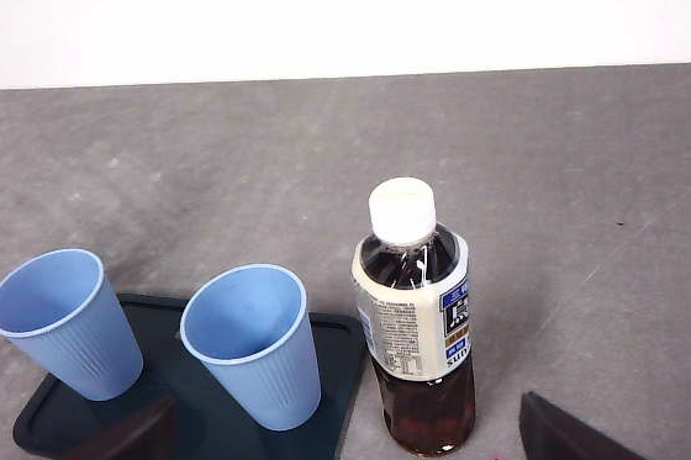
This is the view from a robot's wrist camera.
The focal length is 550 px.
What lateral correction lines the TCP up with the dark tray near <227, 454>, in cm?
8.8 centimetres to the left

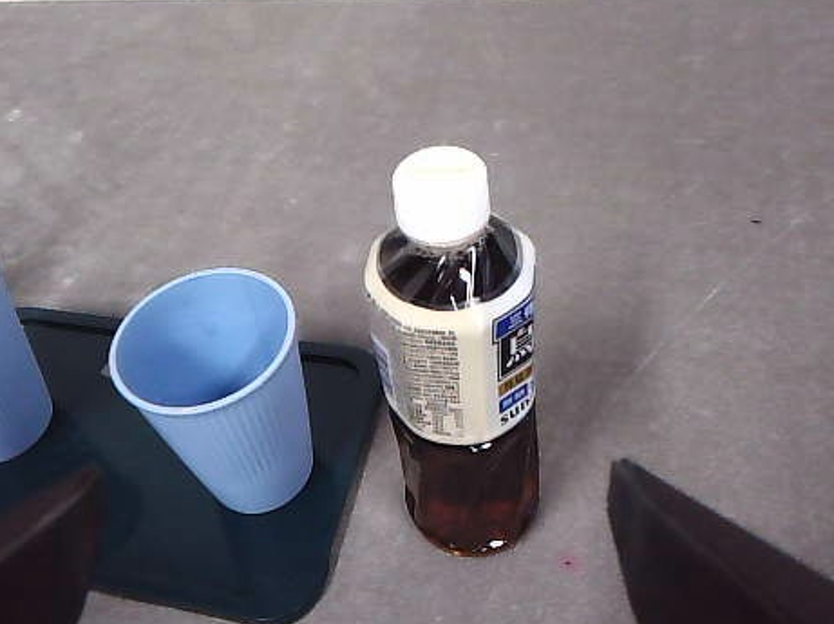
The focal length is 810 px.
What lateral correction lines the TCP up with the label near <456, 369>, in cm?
3.4 centimetres to the right

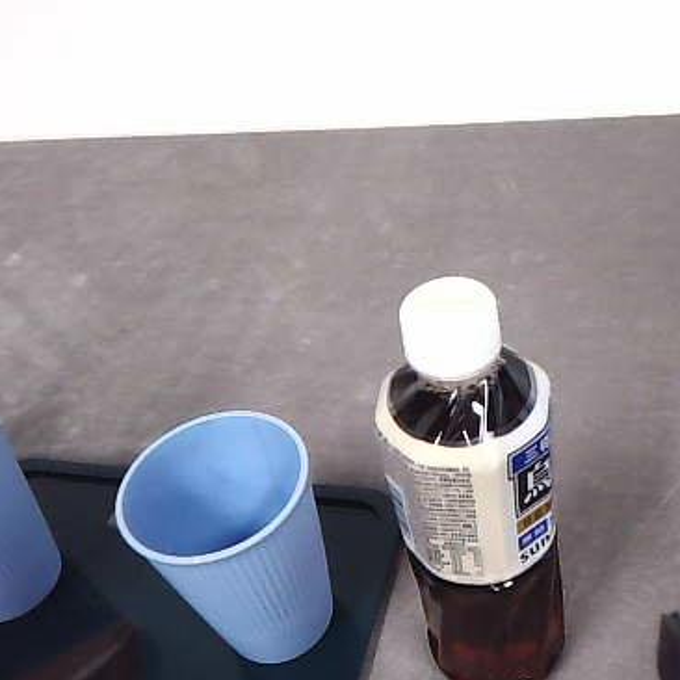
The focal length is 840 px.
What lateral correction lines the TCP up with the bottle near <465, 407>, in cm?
2.0 centimetres to the right

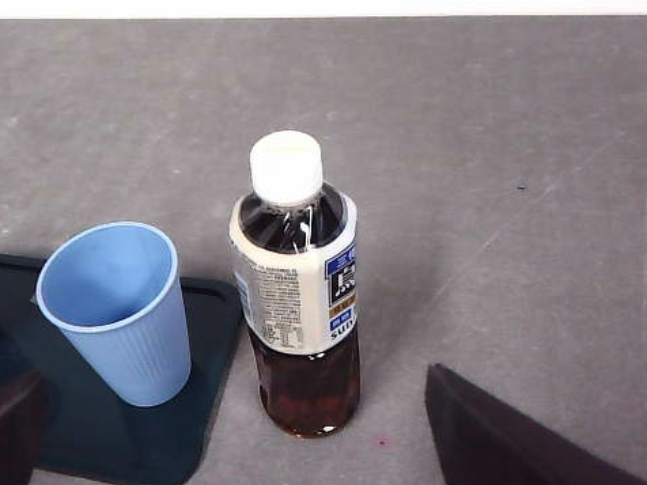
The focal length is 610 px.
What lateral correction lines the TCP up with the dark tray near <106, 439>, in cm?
8.4 centimetres to the left

